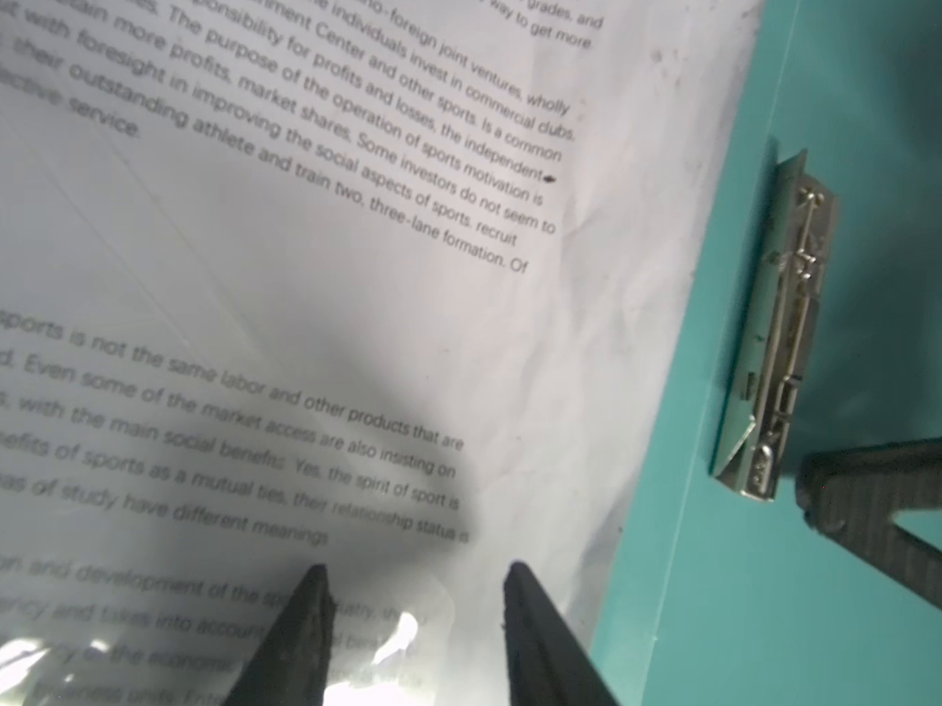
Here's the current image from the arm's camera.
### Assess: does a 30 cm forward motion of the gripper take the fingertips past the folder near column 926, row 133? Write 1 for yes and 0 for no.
1

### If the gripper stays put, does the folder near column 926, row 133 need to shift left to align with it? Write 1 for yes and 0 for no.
1

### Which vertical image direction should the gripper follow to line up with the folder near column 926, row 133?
up

